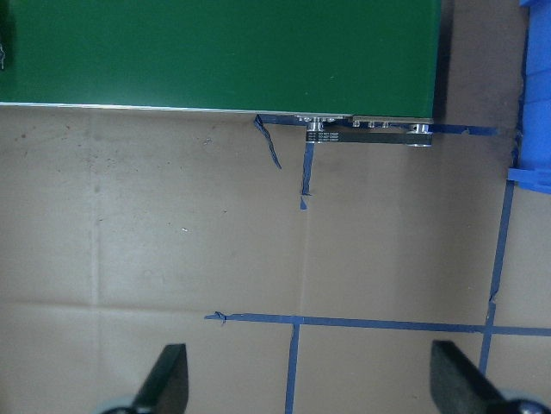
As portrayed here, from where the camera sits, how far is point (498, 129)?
0.458 meters

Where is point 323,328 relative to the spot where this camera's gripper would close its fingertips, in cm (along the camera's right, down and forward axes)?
(4.5, 9.2, 33.4)

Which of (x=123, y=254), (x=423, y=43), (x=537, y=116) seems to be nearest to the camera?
(x=423, y=43)

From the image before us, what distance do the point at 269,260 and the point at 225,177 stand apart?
0.111 m

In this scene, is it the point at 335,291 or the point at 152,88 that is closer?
the point at 152,88

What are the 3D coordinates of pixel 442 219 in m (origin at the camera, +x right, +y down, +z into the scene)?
(0.196, 0.015, 0.474)

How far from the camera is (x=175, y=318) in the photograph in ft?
1.616

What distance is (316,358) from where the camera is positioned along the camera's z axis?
0.500 m

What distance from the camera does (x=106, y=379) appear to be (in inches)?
19.89

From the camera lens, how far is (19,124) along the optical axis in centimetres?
45.7

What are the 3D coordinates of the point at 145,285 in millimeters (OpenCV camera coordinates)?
(-160, 96, 486)

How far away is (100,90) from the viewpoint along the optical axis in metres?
0.385

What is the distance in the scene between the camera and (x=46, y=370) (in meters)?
0.503

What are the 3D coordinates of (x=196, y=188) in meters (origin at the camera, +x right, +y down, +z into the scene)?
(-0.094, -0.022, 0.469)

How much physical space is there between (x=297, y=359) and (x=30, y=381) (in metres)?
0.340

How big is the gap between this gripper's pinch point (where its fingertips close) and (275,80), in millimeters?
287

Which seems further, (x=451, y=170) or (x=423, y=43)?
(x=451, y=170)

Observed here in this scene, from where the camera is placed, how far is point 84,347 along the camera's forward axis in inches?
19.63

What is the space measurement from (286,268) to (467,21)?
34.6 cm

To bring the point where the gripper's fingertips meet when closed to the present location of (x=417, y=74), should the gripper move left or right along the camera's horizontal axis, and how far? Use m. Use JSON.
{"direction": "right", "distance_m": 0.122}

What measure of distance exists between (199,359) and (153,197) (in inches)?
8.24

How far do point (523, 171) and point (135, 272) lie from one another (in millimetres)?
457

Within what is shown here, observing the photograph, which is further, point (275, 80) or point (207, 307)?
point (207, 307)

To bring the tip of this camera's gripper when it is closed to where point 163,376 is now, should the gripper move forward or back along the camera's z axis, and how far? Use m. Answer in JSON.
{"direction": "back", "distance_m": 0.039}

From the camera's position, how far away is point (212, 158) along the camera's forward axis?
463 mm

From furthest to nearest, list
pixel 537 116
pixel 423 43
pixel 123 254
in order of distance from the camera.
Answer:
1. pixel 123 254
2. pixel 537 116
3. pixel 423 43

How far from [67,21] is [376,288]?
434 mm
